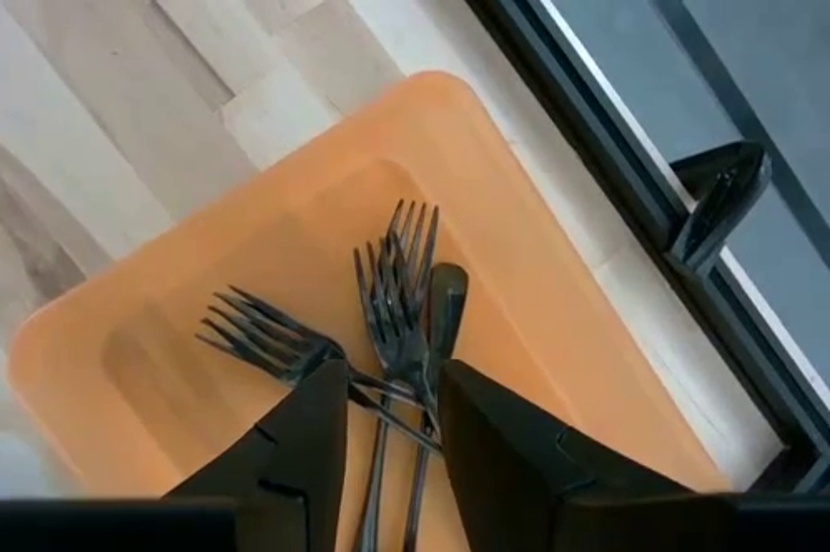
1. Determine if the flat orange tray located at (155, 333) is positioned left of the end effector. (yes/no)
Yes.
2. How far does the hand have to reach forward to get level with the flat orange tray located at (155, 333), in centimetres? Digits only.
11.8
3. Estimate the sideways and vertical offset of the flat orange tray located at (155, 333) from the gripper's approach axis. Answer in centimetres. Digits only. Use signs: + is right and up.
[-9.6, -4.2]
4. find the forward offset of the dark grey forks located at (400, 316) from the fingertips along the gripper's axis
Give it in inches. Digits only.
5.3
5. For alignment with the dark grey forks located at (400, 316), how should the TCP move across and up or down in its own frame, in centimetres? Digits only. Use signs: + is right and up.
[1.0, -4.1]
